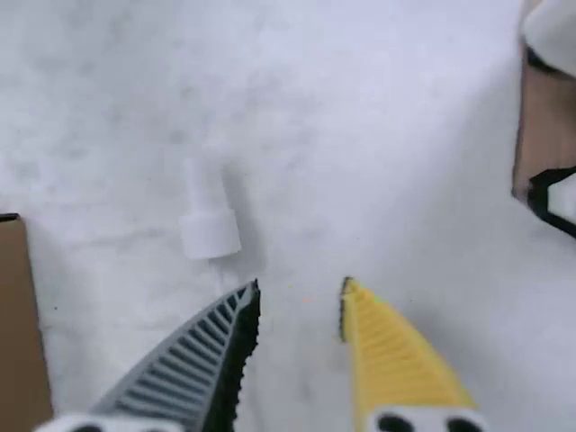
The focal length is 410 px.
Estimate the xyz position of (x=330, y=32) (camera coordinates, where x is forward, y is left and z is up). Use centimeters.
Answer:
(17.1, -1.7, 7.7)

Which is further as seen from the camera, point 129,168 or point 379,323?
point 129,168

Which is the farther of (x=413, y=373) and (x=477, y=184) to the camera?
(x=477, y=184)

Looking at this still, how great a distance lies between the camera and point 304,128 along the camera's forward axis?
0.586ft

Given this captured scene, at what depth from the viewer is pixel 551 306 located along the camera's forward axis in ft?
0.560

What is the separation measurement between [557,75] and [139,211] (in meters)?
0.189

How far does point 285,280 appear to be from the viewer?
189 millimetres

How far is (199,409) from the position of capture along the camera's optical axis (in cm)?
8.0

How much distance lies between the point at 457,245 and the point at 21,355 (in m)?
0.220

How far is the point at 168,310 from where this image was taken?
7.98 inches

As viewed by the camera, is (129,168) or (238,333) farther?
(129,168)

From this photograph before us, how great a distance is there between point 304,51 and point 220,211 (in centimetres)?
7.8

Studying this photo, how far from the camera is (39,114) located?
20.0 centimetres

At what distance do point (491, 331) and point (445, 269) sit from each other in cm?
3.3

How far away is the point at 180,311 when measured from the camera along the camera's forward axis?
0.202 meters

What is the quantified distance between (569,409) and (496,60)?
0.151 metres

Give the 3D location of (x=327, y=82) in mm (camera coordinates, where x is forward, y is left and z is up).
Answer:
(174, -16, 58)

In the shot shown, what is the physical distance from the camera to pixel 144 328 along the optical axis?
0.678 feet

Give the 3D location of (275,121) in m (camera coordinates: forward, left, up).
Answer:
(0.181, 0.006, 0.043)

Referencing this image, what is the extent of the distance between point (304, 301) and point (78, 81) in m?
0.150

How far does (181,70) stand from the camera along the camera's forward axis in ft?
0.607
